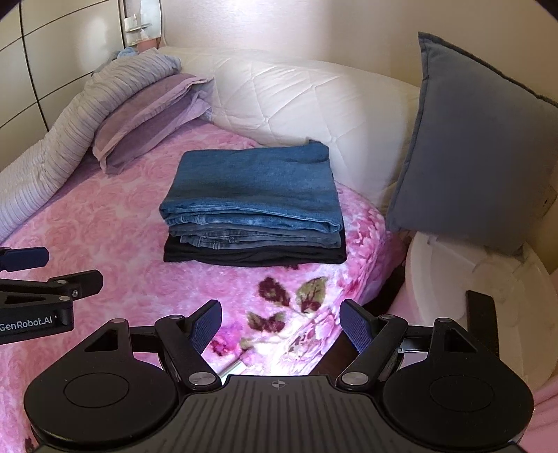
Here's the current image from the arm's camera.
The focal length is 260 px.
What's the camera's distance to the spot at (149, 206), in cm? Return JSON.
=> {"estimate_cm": 60}
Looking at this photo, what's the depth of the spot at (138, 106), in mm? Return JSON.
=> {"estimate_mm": 671}
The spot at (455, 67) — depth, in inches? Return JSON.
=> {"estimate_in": 12}
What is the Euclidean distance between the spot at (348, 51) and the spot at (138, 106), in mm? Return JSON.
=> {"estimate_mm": 666}
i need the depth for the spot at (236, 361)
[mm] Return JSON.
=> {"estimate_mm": 381}
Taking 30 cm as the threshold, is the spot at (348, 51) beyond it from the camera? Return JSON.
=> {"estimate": true}
